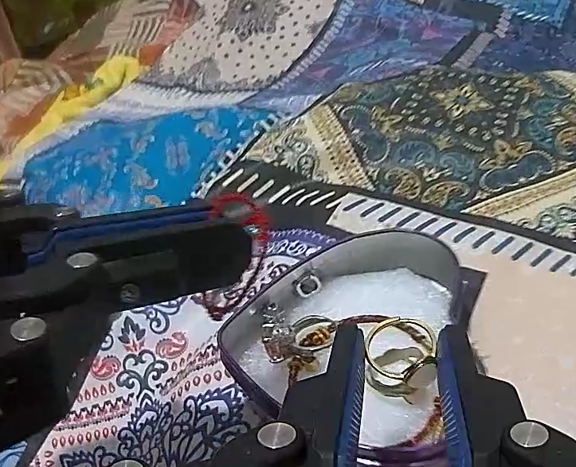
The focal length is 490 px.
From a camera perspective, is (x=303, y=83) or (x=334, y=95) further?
(x=303, y=83)

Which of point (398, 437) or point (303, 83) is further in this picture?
point (303, 83)

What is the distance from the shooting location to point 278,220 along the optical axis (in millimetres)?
273

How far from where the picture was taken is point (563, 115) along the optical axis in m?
0.262

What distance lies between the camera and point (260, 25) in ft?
1.914

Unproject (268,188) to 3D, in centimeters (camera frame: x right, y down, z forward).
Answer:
(-1.2, -2.6, 29.0)

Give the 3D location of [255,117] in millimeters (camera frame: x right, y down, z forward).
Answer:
(-26, -85, 357)

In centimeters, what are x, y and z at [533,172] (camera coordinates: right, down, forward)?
(13.6, -3.5, 24.9)

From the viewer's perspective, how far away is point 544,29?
1.592 ft

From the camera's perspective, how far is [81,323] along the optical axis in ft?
0.285

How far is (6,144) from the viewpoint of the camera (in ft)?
2.518

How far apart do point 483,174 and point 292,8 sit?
431 mm

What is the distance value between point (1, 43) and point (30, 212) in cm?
192.6

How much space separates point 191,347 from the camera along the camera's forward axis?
0.239 meters

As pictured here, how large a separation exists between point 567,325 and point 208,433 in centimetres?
16.0

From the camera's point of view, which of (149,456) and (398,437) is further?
(149,456)

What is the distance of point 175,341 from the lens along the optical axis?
0.244m

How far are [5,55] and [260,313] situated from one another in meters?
1.934

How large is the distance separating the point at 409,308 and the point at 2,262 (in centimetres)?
14.9

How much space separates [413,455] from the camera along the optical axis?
140mm

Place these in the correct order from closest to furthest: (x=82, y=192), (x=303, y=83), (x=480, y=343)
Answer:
1. (x=480, y=343)
2. (x=82, y=192)
3. (x=303, y=83)

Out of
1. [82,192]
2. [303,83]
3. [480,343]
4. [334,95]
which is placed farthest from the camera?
[303,83]
